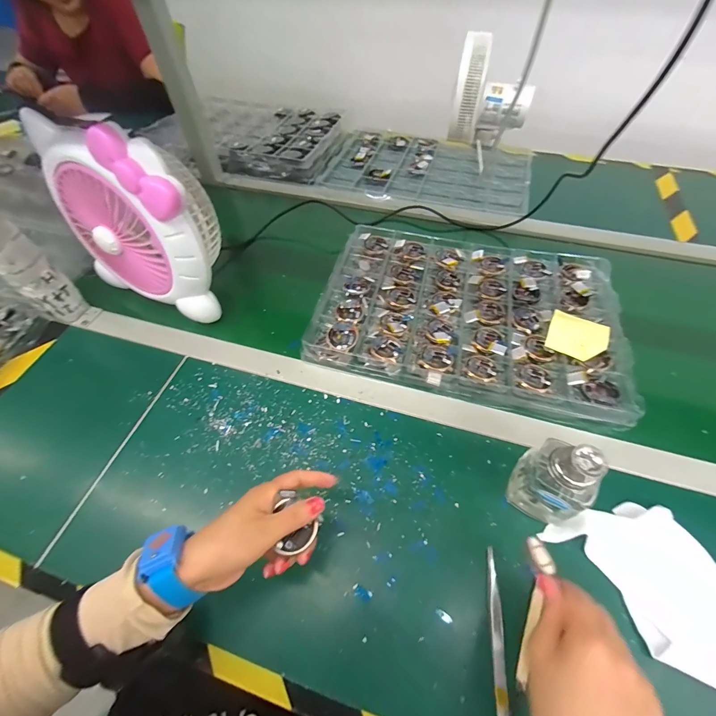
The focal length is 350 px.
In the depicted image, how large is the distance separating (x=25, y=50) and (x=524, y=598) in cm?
169.8

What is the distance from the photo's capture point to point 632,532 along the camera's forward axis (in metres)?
0.353

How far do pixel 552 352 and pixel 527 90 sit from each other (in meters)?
0.855

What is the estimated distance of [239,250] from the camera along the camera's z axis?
2.242 feet

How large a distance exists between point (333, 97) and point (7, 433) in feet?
4.321

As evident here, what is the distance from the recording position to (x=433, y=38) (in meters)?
1.104

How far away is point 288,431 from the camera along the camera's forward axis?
44.3 centimetres

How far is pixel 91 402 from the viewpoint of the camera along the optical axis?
52.0cm

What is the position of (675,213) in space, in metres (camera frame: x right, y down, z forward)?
(0.645, -0.294, 0.701)

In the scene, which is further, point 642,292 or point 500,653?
point 642,292

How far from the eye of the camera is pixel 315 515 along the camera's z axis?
288mm

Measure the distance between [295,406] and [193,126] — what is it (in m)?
0.643

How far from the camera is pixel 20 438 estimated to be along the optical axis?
0.483 metres

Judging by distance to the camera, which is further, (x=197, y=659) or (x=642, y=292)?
(x=642, y=292)

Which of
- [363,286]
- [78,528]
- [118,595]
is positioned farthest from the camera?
[363,286]

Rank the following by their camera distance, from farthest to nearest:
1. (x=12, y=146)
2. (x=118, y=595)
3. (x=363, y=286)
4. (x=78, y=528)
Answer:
1. (x=12, y=146)
2. (x=363, y=286)
3. (x=78, y=528)
4. (x=118, y=595)

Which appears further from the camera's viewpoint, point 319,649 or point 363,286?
point 363,286

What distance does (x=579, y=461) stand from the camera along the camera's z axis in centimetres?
30.1

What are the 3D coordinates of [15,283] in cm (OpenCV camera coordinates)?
(-47.1, -10.3, 47.5)

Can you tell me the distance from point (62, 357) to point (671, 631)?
0.780 meters

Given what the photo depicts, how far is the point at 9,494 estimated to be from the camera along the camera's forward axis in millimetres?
504

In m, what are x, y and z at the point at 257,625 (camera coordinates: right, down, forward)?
(-0.098, 0.260, 0.335)

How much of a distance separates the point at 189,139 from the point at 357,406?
0.670m
